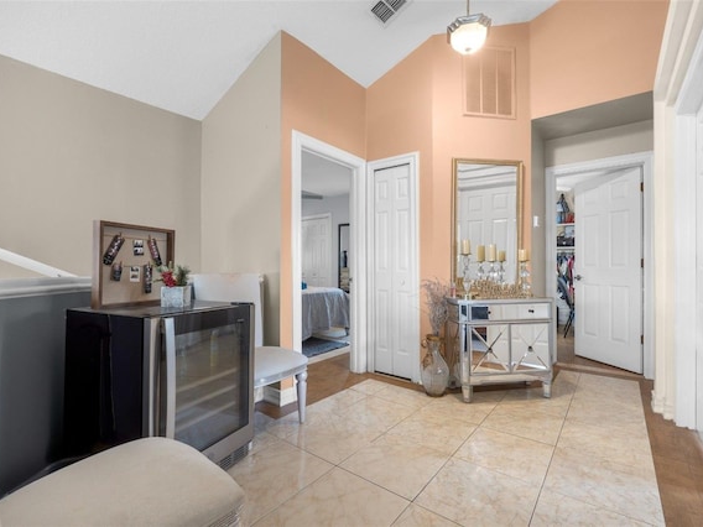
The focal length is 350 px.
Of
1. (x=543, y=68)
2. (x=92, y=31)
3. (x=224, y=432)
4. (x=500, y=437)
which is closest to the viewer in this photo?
(x=224, y=432)

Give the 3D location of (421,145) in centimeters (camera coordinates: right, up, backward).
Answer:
(64, 108, -314)

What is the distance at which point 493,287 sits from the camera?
3.00m

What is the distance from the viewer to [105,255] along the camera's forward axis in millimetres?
1564

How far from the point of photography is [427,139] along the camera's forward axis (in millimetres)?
3109

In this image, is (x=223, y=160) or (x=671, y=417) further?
(x=223, y=160)

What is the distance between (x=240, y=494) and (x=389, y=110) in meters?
3.30

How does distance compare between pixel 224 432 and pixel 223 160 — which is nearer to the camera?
pixel 224 432

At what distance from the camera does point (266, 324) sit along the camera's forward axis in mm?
2799

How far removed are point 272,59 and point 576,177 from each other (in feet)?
11.0

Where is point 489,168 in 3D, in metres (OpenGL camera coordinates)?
(1.28, 0.87, -3.15)

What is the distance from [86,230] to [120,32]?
1.52 m

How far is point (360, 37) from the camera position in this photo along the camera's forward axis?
302cm

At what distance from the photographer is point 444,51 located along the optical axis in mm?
3119

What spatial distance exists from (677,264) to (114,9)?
4098 mm

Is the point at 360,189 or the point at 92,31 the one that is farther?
the point at 360,189

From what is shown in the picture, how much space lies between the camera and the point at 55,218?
2.78 m

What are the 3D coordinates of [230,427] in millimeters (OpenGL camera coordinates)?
(-603, -825, -1780)

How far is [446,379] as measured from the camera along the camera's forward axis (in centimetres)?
276

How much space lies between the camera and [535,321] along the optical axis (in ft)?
8.88

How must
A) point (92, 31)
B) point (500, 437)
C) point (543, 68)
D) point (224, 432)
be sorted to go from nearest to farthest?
point (224, 432)
point (500, 437)
point (92, 31)
point (543, 68)

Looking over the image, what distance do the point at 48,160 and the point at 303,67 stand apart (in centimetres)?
208

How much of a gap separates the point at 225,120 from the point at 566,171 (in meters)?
3.45
